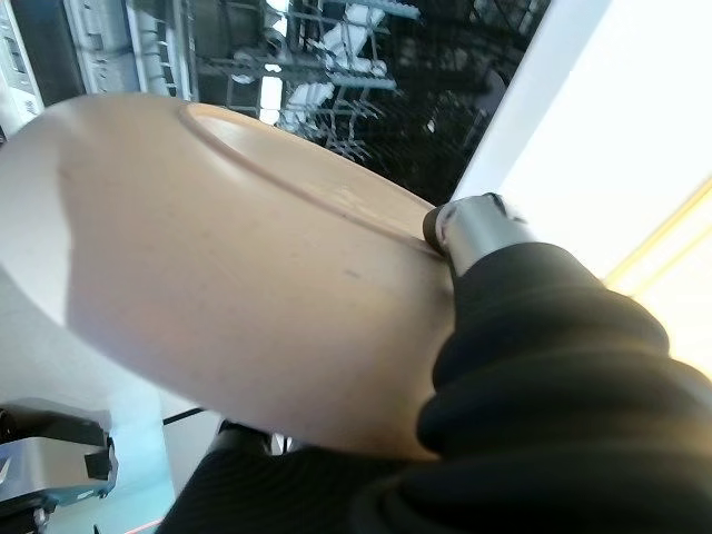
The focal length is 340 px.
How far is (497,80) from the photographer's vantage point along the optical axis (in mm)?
559

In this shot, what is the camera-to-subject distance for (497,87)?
566mm

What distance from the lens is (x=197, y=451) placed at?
5.807ft
